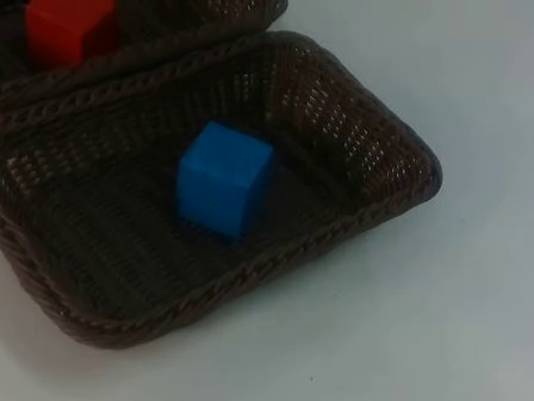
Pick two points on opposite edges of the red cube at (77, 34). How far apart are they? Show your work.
Real size ≈ 6.7 cm
Edges: (28, 34), (118, 34)
Apparent size = 118 - 28 = 90 px
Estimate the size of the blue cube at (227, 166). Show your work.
Real size ≈ 6.8 cm
Edges: (204, 225), (241, 132)
Apparent size = √((241 - 204)² + (225 - 132)²) = 100 px
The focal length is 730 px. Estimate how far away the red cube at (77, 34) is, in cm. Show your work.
Distance from the camera = focal length × real size / apparent size = 730 × 6.7 / 90 = 54.3 cm
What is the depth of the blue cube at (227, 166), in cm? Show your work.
Distance from the camera = focal length × real size / apparent size = 730 × 6.8 / 100 = 49.6 cm
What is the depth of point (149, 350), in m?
0.464
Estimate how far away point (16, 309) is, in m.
0.467
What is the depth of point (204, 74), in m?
0.546
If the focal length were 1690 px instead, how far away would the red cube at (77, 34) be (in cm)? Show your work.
Distance from the camera = focal length × real size / apparent size = 1690 × 6.7 / 90 = 125.8 cm
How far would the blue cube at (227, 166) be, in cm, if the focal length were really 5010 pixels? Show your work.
Distance from the camera = focal length × real size / apparent size = 5010 × 6.8 / 100 = 340.7 cm
